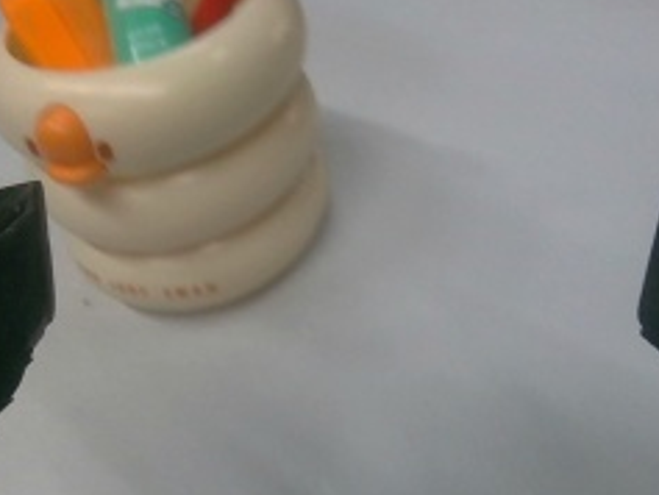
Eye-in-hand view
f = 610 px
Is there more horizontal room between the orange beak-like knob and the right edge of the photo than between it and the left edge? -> Yes.
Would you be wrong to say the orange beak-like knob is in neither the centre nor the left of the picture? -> Yes.
